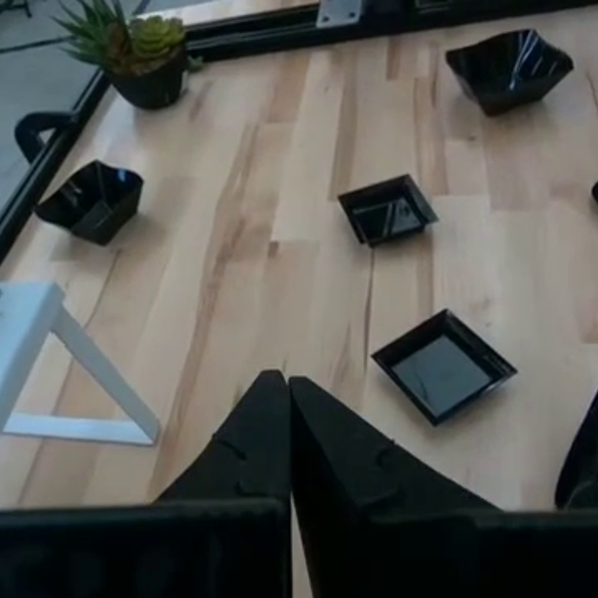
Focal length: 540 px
the small square plate at <441, 362> is the destination; in depth from the camera, the small green plant at <130, 49> goes closer
If the robot picked up the small green plant at <130, 49>, it would carry it to the small square plate at <441, 362> by moving it to the right in the frame.
The way the small green plant at <130, 49> must go, vertically in the frame, to land at the small square plate at <441, 362> is down.
